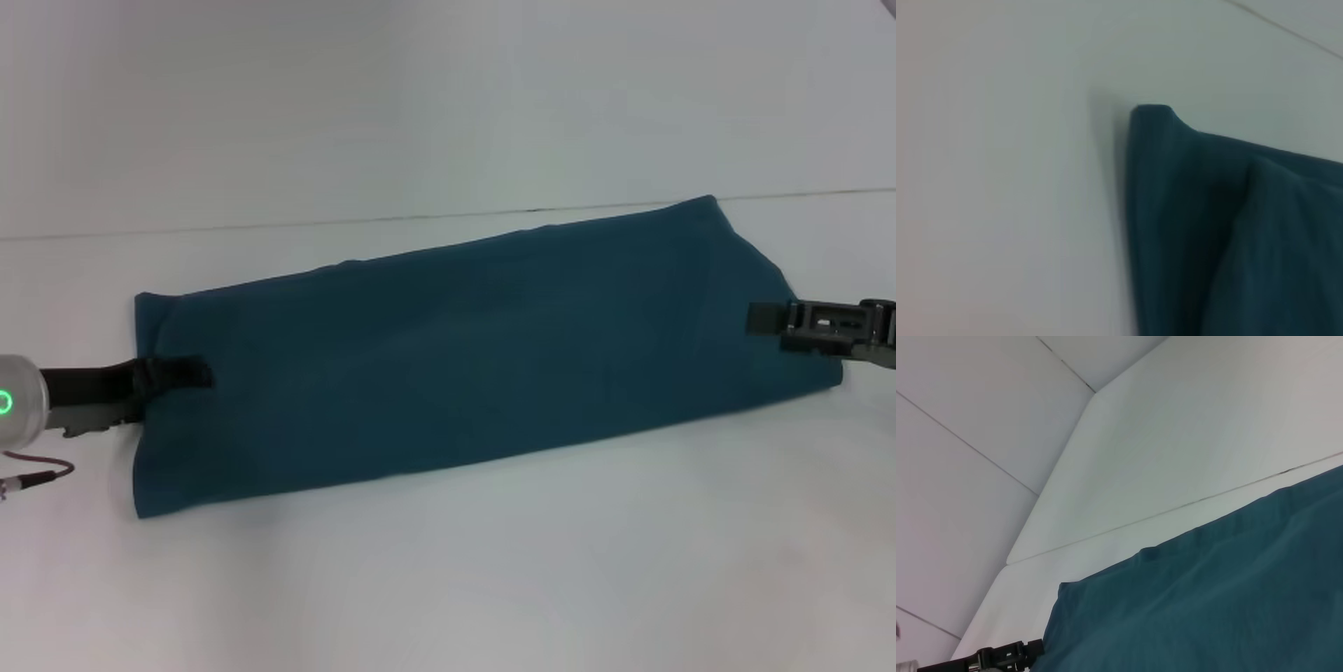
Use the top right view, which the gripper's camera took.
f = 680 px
1. For this image, determine the depth of the shirt located at (1320,287). [centimeters] Return JSON.
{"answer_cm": 24.8}
2. does pixel (992,235) exceed 10 cm in distance from the camera
Return JSON.
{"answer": true}
3. Am I right that pixel (1014,114) is closer to the camera than pixel (1114,62), or not? Return JSON.
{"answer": true}
4. Compute the depth of pixel (1246,234) in camera coordinates. [centimeters] Return JSON.
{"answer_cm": 23.9}
5. How far do you reckon pixel (1014,114) is from the shirt located at (1320,287), in centimeters? Return JSON.
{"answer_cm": 12.4}
6. pixel (1154,56) vs pixel (918,333), which is further away
Return JSON.
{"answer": "pixel (1154,56)"}
